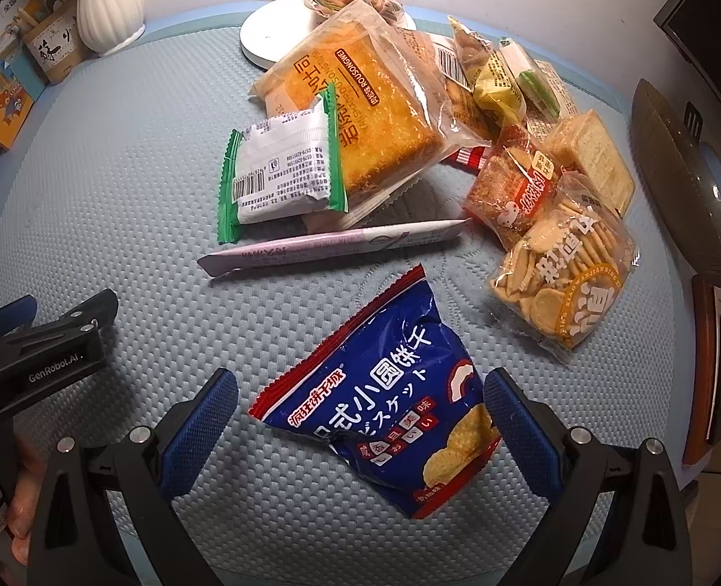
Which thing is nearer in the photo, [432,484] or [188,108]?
[432,484]

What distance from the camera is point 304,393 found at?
123 mm

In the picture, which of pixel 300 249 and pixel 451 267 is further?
pixel 451 267

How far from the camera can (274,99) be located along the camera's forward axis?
15.9 centimetres

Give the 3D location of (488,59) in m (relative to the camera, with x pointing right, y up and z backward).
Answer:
(0.082, 0.148, -0.140)

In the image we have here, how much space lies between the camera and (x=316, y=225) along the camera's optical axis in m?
0.158

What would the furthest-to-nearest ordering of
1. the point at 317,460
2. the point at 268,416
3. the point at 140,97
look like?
the point at 140,97, the point at 317,460, the point at 268,416

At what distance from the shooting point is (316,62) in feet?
0.448

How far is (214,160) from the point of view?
0.176 metres

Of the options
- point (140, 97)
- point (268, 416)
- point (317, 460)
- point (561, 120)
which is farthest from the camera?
point (140, 97)

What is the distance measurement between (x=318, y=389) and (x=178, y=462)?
2.68 inches

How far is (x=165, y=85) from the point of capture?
19.5 centimetres

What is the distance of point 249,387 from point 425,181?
16.1 centimetres

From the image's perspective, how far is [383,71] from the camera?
12.8 centimetres

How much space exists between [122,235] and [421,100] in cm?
20.5

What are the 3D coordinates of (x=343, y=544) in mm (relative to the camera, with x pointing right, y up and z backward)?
(-10, -146, -132)

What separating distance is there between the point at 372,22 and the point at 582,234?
0.168 m

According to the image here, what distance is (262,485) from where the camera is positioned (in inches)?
5.40

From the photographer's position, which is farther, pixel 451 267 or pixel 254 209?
pixel 451 267

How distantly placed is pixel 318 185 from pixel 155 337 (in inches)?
5.05

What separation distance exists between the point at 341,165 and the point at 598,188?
0.171 m

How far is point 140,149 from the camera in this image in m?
0.179

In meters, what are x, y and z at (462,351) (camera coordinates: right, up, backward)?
(0.046, -0.027, -0.131)
